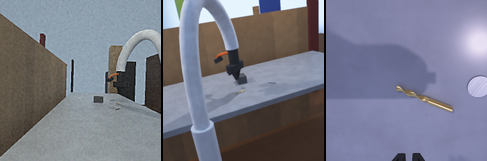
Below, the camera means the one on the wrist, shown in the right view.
- Distance from the jaw tips to the drill bit along the approach axis (centimeters)?
= 7.7
- Which direction, left or right, aligns the end effector with the coin?
= right
- pointing line of jaws within 2.4 cm of the drill bit
(Y/N)
= Y
- In the gripper's own frame, what's the up/down move from the current aim to the coin (centimeters)?
= up: 1.8
- How much does the wrist need to advance for the fingertips to be even with the coin (centimeters)?
= 7.9
